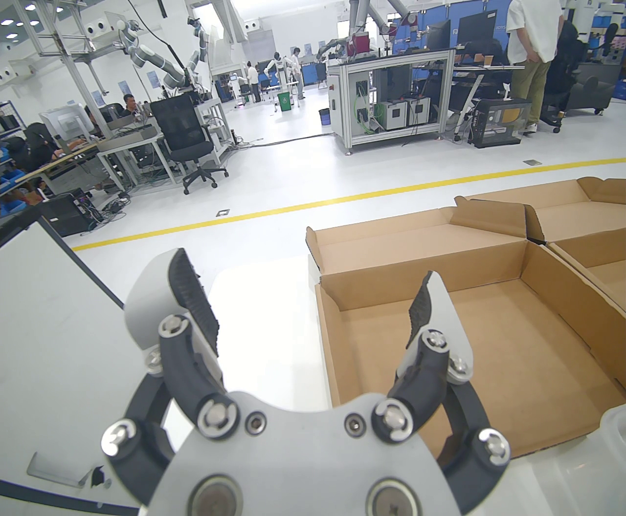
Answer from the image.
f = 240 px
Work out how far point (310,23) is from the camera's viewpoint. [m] 4.856 m
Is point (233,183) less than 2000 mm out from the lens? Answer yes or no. No
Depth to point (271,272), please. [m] 0.475 m
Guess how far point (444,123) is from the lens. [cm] 286.7 cm
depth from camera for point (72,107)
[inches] 131.6 in
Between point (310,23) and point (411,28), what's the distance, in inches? 136.4 in
